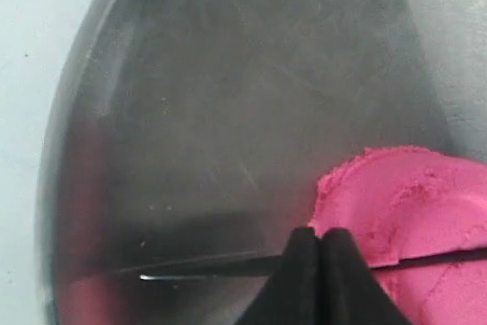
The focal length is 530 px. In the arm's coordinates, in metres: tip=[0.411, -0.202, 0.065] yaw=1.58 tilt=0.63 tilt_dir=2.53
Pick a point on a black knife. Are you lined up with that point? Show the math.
Black knife: pixel (210, 266)
Where the gripper would land, going straight down: (274, 253)
Error right in the image ≈ -0.018 m
Error up in the image ≈ -0.003 m
Image right, in the arm's axes = (cos(yaw), sin(yaw)) = (cos(1.58), sin(1.58)) = (-0.009, 1.000)
Image up, in the arm's axes = (-sin(yaw), cos(yaw)) = (-1.000, -0.009)
Move = error right · image right + error up · image up = -0.018 · (-0.009, 1.000) + (-0.003) · (-1.000, -0.009) = (0.003, -0.018) m
Target = tip + move = (0.411, -0.202) + (0.003, -0.018) = (0.414, -0.220) m
Length of the move = √(0.003² + (-0.018)²) = 0.018 m
Lined up (within 0.02 m)? 0.018 < 0.02, so yes
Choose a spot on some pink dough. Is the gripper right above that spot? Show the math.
Pink dough: pixel (450, 299)
Where the gripper would land, going straight down: (274, 253)
Error right in the image ≈ 0.039 m
Error up in the image ≈ -0.010 m
Image right, in the arm's axes = (cos(yaw), sin(yaw)) = (cos(1.58), sin(1.58)) = (-0.009, 1.000)
Image up, in the arm's axes = (-sin(yaw), cos(yaw)) = (-1.000, -0.009)
Move = error right · image right + error up · image up = 0.039 · (-0.009, 1.000) + (-0.010) · (-1.000, -0.009) = (0.010, 0.039) m
Target = tip + move = (0.411, -0.202) + (0.010, 0.039) = (0.421, -0.163) m
Length of the move = √(0.010² + 0.039²) = 0.040 m
Lined up (within 0.02 m)? 0.040 ≥ 0.02, so no
